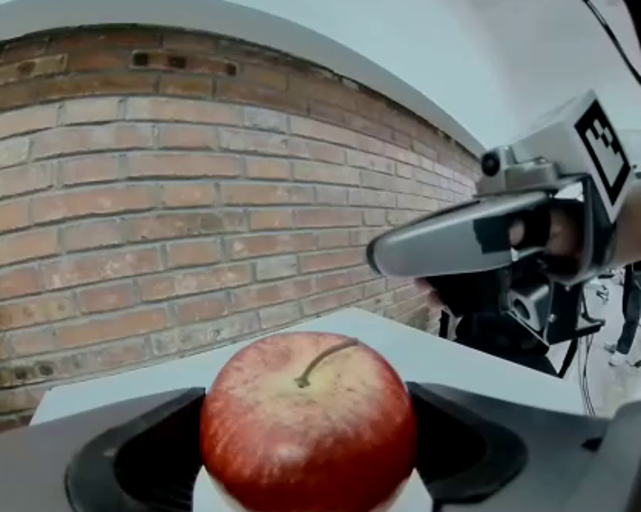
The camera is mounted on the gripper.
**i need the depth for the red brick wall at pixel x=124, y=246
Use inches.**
13.3

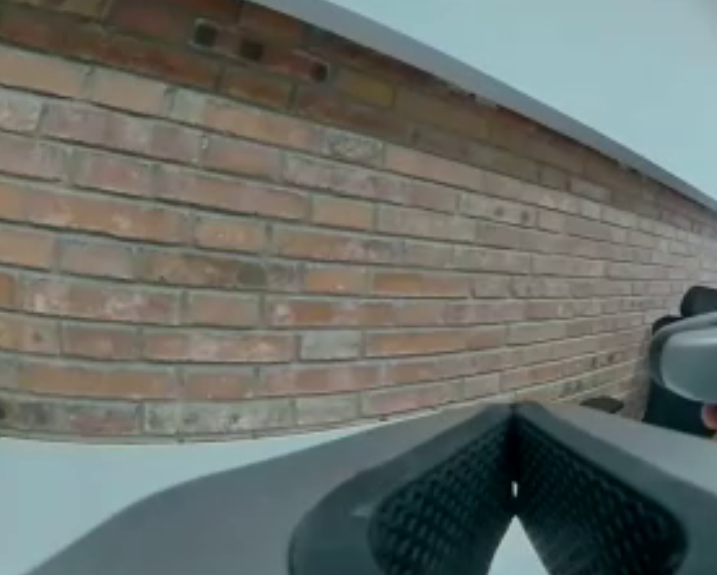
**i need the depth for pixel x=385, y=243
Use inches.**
28.6

